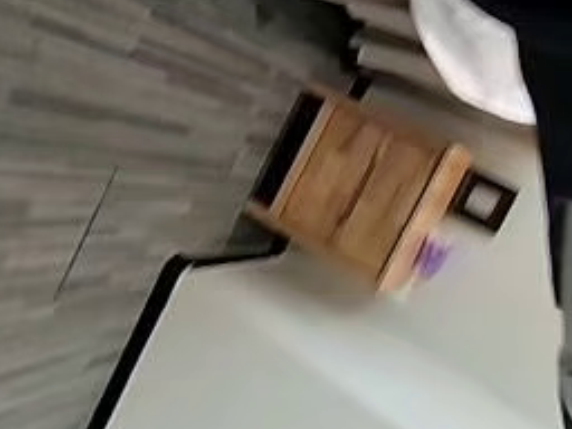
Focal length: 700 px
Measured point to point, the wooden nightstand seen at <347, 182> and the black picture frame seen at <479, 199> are 41.2 centimeters apart.
